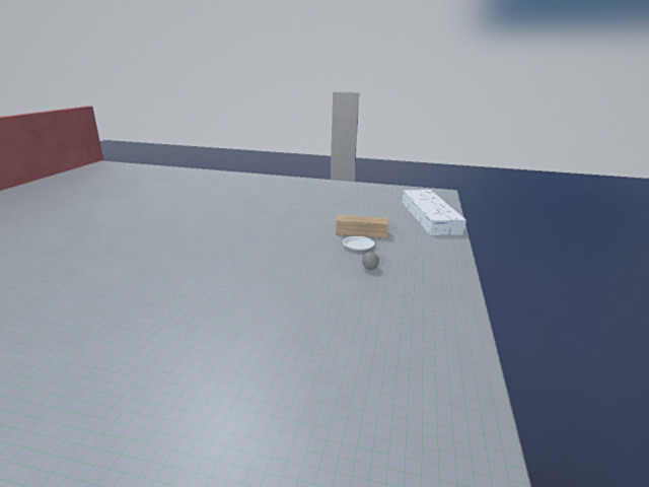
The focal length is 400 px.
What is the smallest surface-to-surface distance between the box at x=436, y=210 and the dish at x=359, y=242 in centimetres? About 13.5 centimeters
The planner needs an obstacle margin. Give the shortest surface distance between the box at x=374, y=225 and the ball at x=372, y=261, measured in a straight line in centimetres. About 12.2 centimeters
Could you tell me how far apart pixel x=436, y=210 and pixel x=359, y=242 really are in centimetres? About 20.7 centimeters
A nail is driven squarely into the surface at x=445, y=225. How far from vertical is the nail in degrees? About 88 deg
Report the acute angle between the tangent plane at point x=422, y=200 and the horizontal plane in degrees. About 1 deg
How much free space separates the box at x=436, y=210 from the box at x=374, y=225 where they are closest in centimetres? About 8.6 centimeters
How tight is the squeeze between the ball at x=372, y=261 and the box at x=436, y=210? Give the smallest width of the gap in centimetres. About 19.0 centimeters
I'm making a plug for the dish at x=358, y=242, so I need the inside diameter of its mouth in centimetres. About 5.5 centimeters
